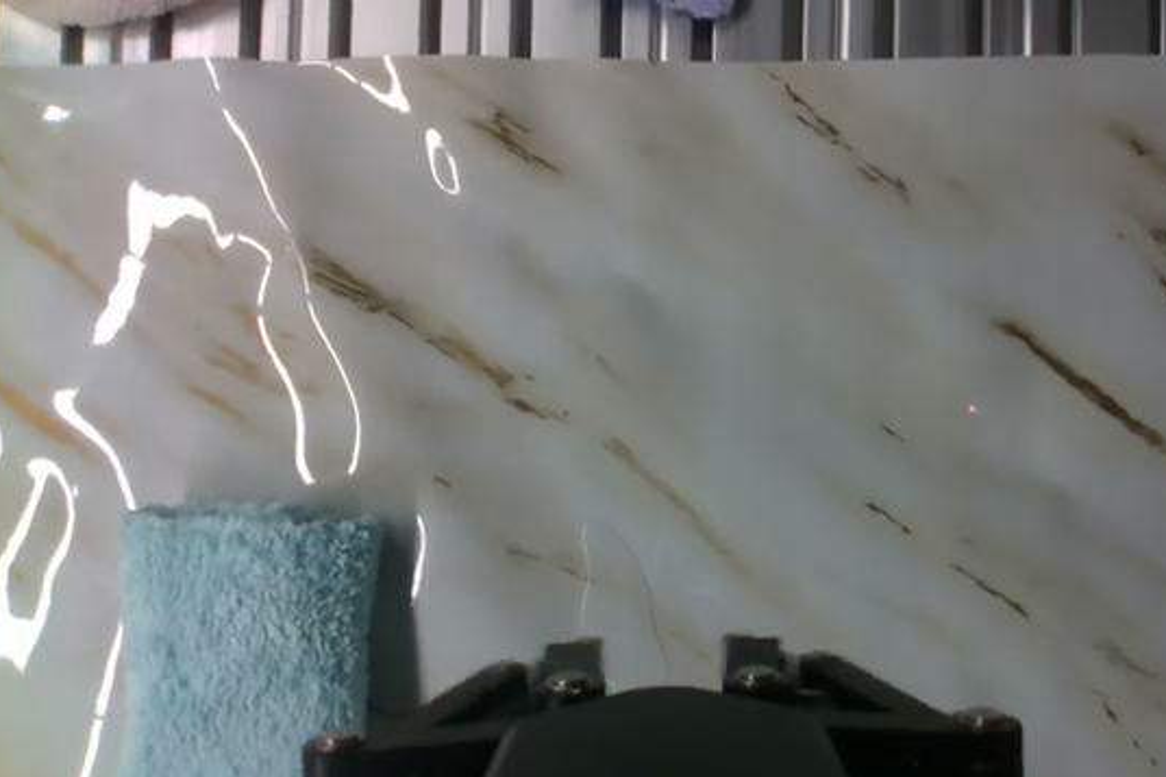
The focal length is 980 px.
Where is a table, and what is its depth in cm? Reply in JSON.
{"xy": [851, 327], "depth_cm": 42.0}
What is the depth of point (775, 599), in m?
0.417
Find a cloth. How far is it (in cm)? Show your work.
Position in the image: (238, 640)
Edges: (124, 641), (367, 643)
Size in pixels = √((367 − 124)² + (643 − 641)²) = 243 px
True size ≈ 9.2 cm
Distance = focal length × true size ÷ size in pixels = 980 × 9.2 ÷ 243 = 37.1 cm
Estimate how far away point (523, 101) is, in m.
0.423
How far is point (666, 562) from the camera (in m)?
0.418
